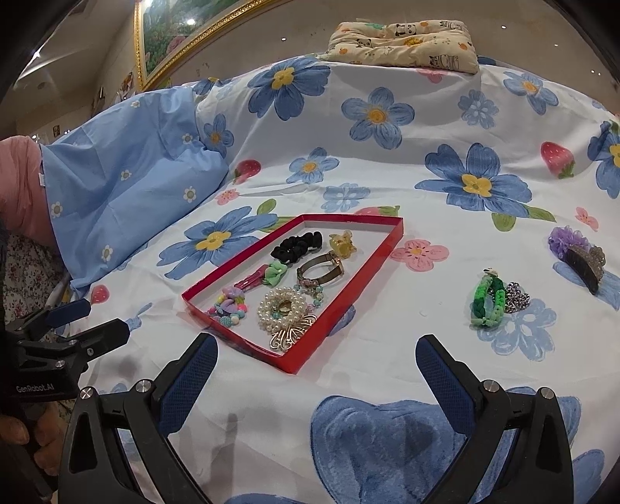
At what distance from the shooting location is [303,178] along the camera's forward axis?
0.596m

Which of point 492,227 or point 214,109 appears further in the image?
point 214,109

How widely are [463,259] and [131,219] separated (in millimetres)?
764

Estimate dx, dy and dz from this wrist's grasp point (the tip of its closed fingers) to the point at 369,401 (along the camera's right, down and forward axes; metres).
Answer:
(0.039, 0.062, 0.022)

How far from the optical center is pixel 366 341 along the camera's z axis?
0.204 meters

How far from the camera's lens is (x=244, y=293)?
0.319m

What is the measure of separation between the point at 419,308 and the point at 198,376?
0.209m

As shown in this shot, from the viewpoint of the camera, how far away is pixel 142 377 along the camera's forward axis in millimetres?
156

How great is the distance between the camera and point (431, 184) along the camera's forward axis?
46.5cm

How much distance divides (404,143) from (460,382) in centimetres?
57.4

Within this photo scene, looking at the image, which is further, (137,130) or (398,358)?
(137,130)

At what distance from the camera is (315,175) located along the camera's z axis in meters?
0.587

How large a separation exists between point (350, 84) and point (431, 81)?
21.0cm

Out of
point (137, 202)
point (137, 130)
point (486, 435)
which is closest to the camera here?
point (486, 435)

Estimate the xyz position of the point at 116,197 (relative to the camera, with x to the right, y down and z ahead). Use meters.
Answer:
(-0.654, -0.225, 0.558)

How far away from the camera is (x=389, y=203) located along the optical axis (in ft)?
1.440

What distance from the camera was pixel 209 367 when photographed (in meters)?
0.097

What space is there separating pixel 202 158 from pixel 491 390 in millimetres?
891

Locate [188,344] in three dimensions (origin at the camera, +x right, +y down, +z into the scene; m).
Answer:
(-0.117, 0.073, 0.191)

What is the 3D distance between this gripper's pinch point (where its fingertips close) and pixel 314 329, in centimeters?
7.4

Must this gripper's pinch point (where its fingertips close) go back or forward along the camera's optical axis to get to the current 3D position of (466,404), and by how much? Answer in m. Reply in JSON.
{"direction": "back", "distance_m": 0.070}

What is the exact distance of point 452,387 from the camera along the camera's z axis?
70mm

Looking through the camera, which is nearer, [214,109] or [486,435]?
[486,435]

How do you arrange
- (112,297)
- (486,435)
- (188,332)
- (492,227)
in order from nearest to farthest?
(486,435), (188,332), (492,227), (112,297)

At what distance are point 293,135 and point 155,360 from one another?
63.9cm

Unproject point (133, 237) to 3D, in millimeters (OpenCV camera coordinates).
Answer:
(-500, -78, 515)

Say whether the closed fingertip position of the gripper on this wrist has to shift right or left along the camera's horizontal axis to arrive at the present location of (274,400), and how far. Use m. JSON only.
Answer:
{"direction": "left", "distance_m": 0.029}
